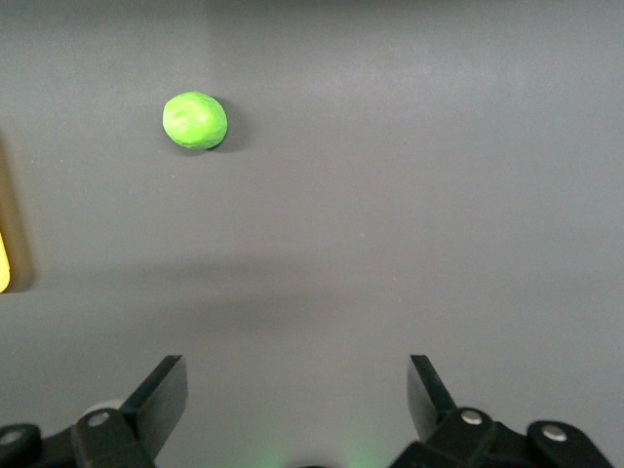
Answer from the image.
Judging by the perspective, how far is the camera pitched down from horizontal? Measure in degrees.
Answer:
77°.
